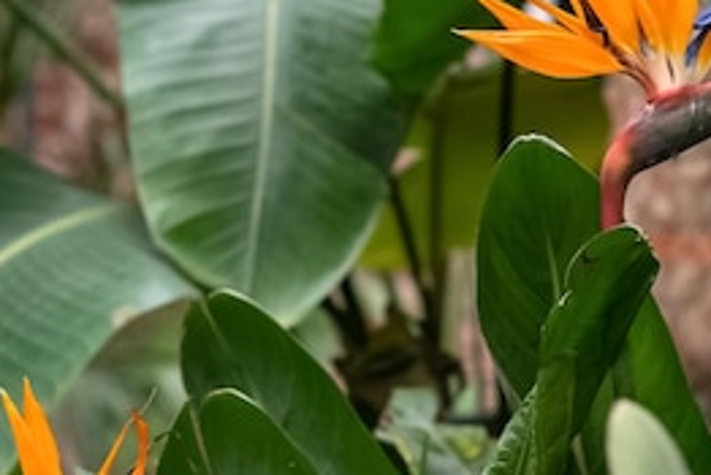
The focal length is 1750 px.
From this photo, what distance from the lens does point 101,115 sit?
3.01 metres

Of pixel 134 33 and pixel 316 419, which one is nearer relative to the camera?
pixel 316 419

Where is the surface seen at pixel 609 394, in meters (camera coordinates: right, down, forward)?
(0.10, 0.06, 0.68)

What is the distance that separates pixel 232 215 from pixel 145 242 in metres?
0.15

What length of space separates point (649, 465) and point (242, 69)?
0.80m

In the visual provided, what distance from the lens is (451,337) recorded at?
5.60 feet

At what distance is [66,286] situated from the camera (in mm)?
1191

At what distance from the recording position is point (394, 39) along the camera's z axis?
117 cm

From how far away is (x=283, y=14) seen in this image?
1.20 metres

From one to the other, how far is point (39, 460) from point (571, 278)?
216 mm

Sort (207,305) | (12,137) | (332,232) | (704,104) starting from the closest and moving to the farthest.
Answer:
(704,104) → (207,305) → (332,232) → (12,137)

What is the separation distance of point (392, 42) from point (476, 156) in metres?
0.40

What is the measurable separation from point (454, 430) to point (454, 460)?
225 millimetres

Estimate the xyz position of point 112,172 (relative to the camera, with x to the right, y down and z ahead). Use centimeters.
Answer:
(-38, -10, 273)

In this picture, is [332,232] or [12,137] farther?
[12,137]

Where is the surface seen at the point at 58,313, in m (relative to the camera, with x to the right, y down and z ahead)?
(-0.20, 0.05, 1.17)

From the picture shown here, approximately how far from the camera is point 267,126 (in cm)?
116

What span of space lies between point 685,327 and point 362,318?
0.54 metres

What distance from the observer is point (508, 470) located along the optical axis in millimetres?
597

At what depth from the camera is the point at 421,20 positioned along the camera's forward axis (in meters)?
1.16

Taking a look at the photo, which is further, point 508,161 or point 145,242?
point 145,242

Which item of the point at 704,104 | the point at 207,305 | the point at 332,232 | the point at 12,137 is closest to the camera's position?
the point at 704,104

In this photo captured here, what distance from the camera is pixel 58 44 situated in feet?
5.09
